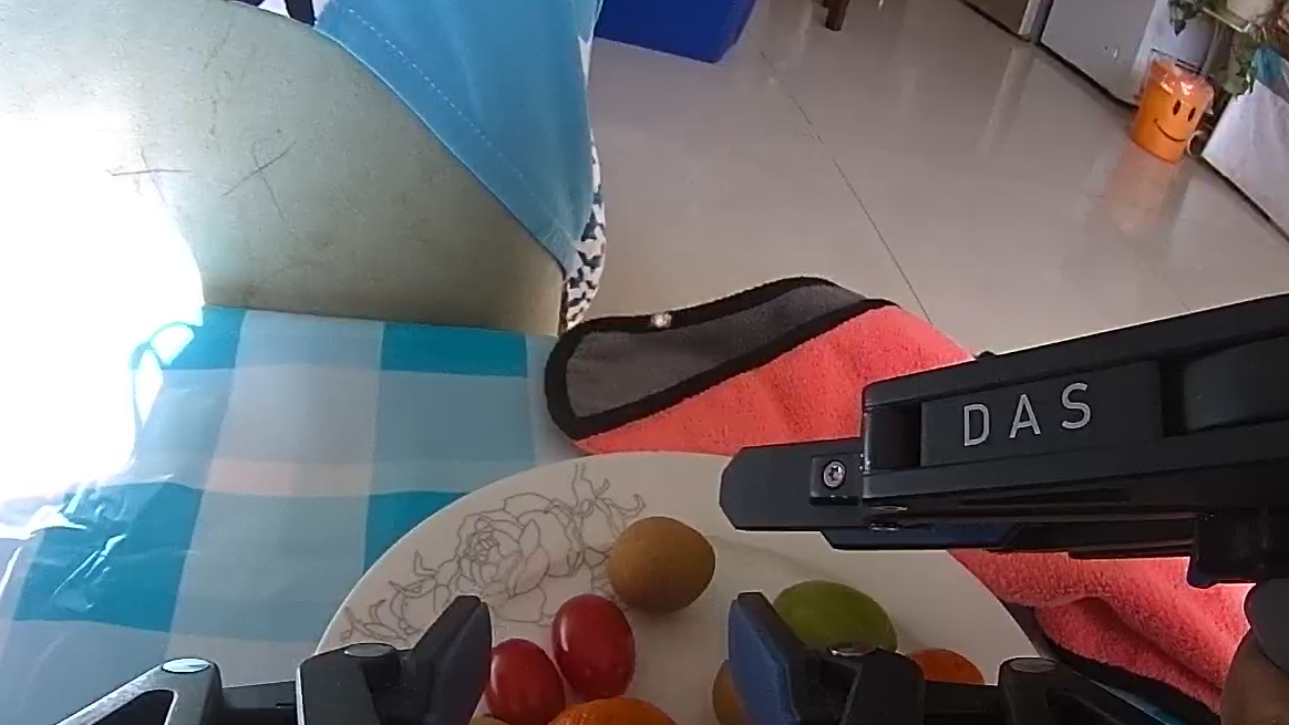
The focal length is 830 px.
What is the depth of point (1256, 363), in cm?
7.3
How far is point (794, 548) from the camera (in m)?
0.252
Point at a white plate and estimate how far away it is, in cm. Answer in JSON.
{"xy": [529, 541], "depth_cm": 23.9}
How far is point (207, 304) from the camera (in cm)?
31.1
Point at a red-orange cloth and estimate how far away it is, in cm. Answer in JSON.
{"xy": [1132, 617], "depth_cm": 21.9}
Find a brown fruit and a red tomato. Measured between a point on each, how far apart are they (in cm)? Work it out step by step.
Brown fruit: at (658, 567), depth ≈ 22.4 cm
Red tomato: at (590, 631), depth ≈ 20.7 cm
Difference across the image ≈ 2.3 cm
Depth difference = 22.4 − 20.7 = 1.7 cm
Total distance = √(difference across the image² + depth difference²) = √(2.3² + 1.7²) = 2.9 cm
